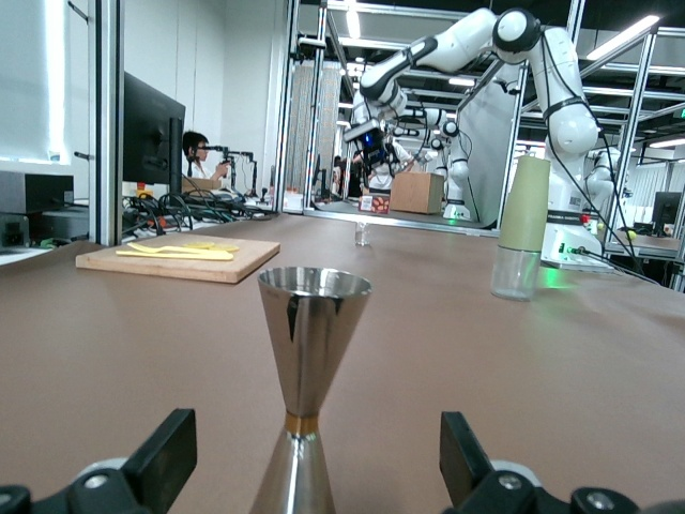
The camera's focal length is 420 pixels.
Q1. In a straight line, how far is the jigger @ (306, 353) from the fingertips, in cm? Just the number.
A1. 2.9

